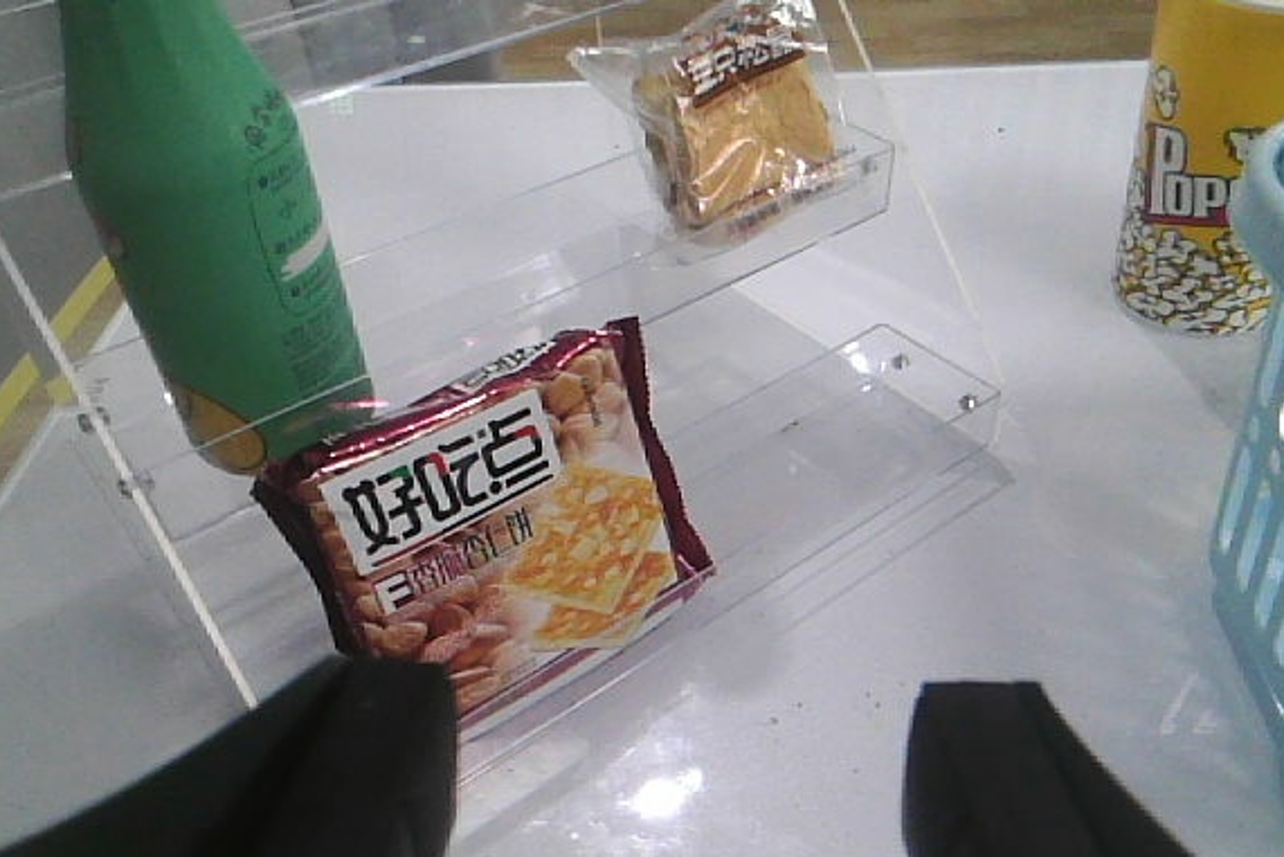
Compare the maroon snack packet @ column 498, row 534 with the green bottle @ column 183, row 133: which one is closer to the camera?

The green bottle.

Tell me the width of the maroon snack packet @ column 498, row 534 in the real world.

About 13.7 centimeters.

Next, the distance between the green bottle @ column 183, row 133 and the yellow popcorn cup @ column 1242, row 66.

About 43.4 centimeters.

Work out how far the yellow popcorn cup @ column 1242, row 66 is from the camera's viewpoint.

About 49.2 centimeters.

